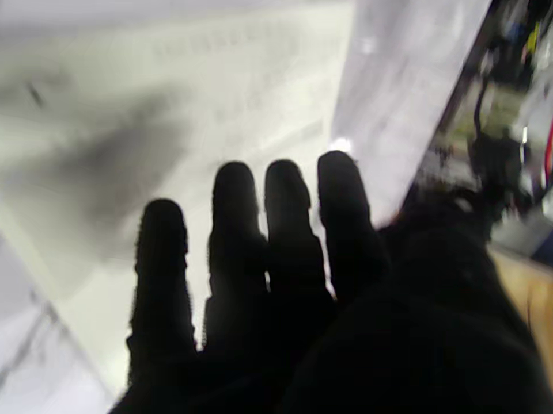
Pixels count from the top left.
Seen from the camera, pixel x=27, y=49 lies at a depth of 0.08 m.
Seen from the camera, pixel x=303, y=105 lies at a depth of 0.21 m.
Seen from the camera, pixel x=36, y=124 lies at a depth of 0.09 m.
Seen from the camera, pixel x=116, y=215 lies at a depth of 0.13 m.
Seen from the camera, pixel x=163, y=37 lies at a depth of 0.11 m.
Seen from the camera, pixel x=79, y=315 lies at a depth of 0.14 m.
